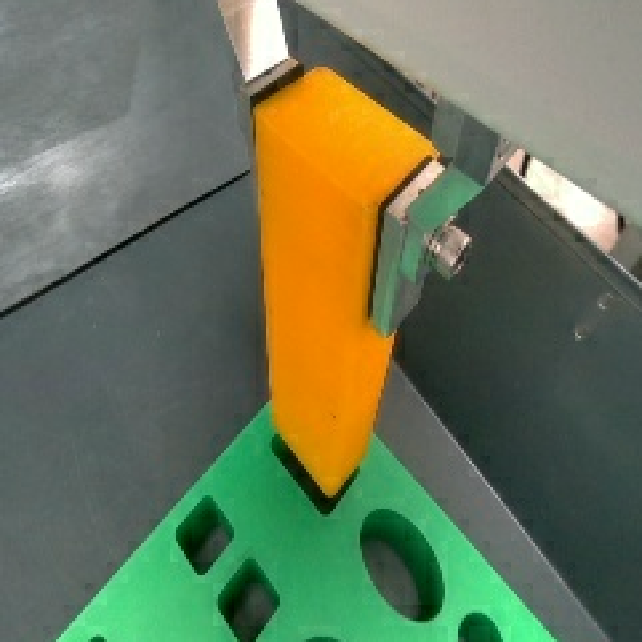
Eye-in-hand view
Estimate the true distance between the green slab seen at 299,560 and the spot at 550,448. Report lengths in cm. Around 18.0 centimetres, point to point.
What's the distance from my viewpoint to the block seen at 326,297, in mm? That's 143 millimetres.
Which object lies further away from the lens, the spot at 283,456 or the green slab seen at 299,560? The spot at 283,456 is deeper.
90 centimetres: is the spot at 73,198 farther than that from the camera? nope
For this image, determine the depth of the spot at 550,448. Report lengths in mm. Somewhere near 286 millimetres.
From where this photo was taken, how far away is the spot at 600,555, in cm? It's roughly 27.6 centimetres from the lens.
